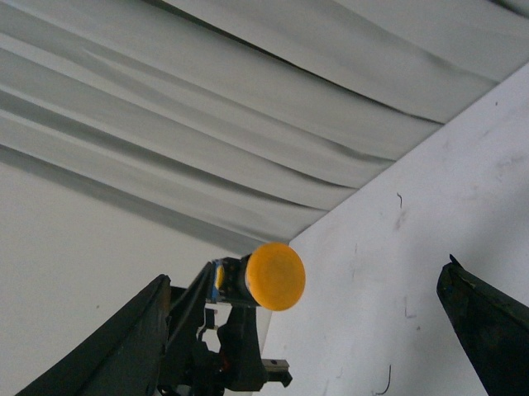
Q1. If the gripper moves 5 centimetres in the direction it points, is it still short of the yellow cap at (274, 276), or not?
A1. Yes

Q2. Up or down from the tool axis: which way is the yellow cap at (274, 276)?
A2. Down

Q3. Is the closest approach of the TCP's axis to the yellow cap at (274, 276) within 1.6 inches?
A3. No

